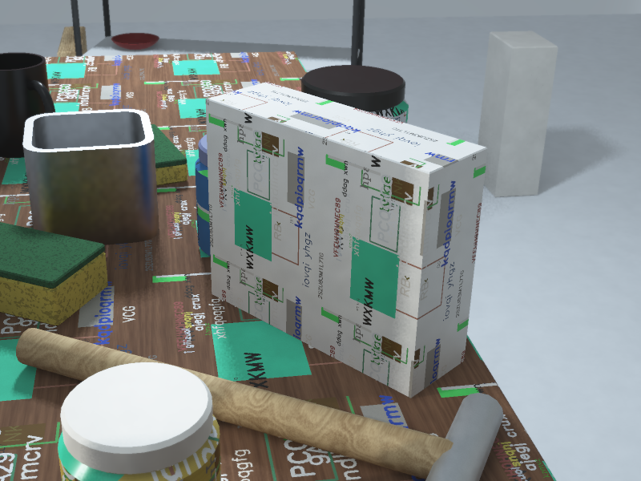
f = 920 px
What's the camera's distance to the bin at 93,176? 75.5 centimeters
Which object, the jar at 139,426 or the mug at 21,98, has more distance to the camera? The mug
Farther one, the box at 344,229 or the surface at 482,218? The surface at 482,218
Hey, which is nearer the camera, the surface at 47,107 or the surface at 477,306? The surface at 47,107
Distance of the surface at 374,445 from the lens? 52.3 centimeters
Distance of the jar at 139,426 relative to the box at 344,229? 22.7 centimeters
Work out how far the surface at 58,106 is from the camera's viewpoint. 111.8 centimeters
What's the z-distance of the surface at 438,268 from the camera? 56.9 centimeters
